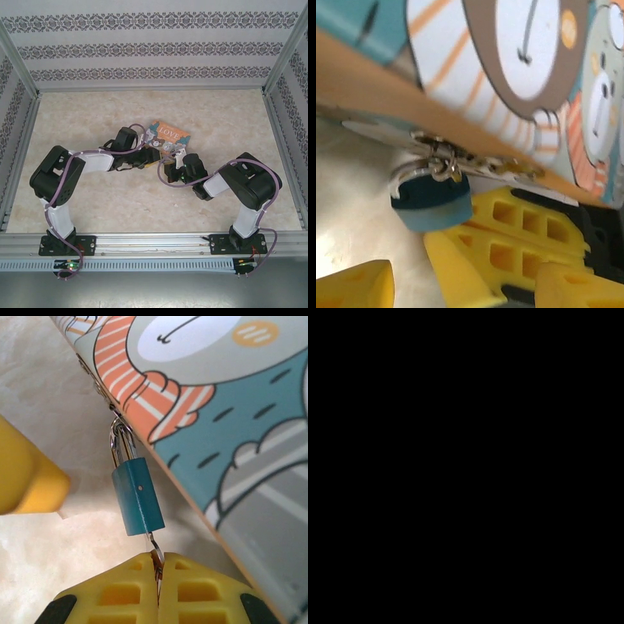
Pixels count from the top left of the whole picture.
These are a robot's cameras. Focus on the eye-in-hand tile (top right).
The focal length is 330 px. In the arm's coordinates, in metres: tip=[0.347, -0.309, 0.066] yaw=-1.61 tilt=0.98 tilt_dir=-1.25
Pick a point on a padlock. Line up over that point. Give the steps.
Padlock: pixel (431, 201)
Where the gripper would land: (357, 238)
Error right in the image ≈ 0.004 m
Error up in the image ≈ 0.018 m
Image right, in the arm's axes = (cos(yaw), sin(yaw)) = (cos(-1.61), sin(-1.61)) = (-0.039, -0.999)
Image up, in the arm's axes = (-sin(yaw), cos(yaw)) = (0.999, -0.039)
Move = error right × image right + error up × image up = 0.004 × (-0.039, -0.999) + 0.018 × (0.999, -0.039) = (0.018, -0.005) m
Goal = tip + move = (0.347, -0.309) + (0.018, -0.005) = (0.365, -0.314) m
Distance to move = √(0.018² + (-0.005)²) = 0.019 m
Lined up before moving (within 0.02 m)? 0.019 < 0.02, so yes
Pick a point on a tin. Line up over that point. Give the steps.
Tin: pixel (535, 36)
Where the gripper would land: (357, 238)
Error right in the image ≈ -0.011 m (measured in the arm's xy plane; from this camera angle, the point appears right of the landing spot)
Error up in the image ≈ 0.061 m
Image right, in the arm's axes = (cos(yaw), sin(yaw)) = (cos(-1.61), sin(-1.61)) = (-0.039, -0.999)
Image up, in the arm's axes = (-sin(yaw), cos(yaw)) = (0.999, -0.039)
Move = error right × image right + error up × image up = -0.011 × (-0.039, -0.999) + 0.061 × (0.999, -0.039) = (0.061, 0.009) m
Goal = tip + move = (0.347, -0.309) + (0.061, 0.009) = (0.408, -0.300) m
Distance to move = √(0.061² + 0.009²) = 0.062 m
Lined up before moving (within 0.02 m)? 0.062 ≥ 0.02, so no
